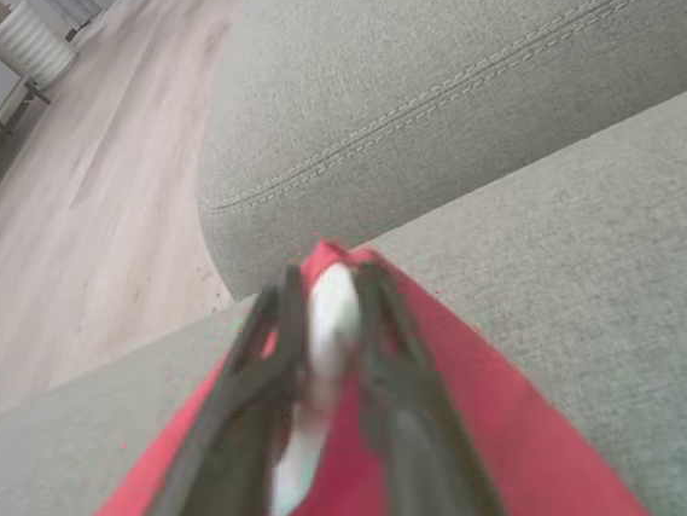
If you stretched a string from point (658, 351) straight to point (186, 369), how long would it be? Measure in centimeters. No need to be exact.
roughly 18 cm

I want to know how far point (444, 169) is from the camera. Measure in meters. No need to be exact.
roughly 0.33 m

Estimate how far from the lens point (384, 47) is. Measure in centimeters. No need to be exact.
roughly 34 cm

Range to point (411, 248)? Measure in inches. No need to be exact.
roughly 8 in

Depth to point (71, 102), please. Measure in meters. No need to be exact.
roughly 2.48 m

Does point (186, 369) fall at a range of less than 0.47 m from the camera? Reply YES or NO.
YES

